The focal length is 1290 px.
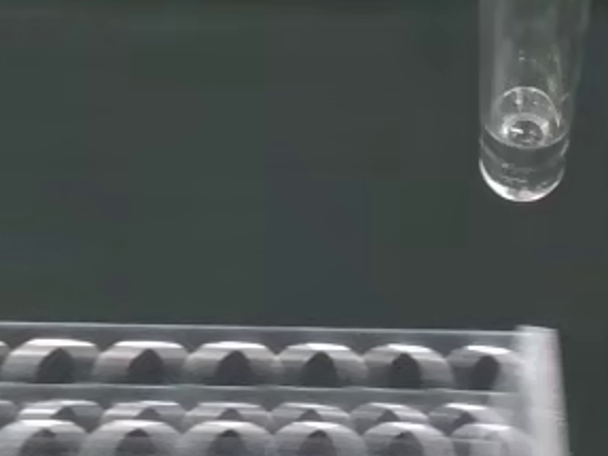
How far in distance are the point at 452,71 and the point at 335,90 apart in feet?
0.168

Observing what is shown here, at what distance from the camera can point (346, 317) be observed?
46.2 centimetres

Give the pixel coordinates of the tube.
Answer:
[532,73]

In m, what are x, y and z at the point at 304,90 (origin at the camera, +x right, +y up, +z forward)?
(0.000, 0.056, 0.524)

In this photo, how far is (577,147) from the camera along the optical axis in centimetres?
51.4

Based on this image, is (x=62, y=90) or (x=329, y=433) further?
(x=62, y=90)

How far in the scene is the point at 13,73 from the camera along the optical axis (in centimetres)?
52.0

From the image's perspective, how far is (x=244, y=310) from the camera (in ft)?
1.510

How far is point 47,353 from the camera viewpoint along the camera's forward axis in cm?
41.3

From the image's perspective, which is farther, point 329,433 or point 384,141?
point 384,141

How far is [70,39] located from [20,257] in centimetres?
10.9

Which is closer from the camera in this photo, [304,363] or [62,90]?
[304,363]

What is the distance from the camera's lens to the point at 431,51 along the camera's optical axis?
542mm

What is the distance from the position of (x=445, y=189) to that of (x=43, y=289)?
0.153m

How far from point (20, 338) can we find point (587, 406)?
0.190m

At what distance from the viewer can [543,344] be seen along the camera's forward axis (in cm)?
38.3

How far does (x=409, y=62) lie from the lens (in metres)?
0.537

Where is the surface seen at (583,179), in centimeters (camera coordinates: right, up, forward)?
(11.1, 1.9, 50.5)
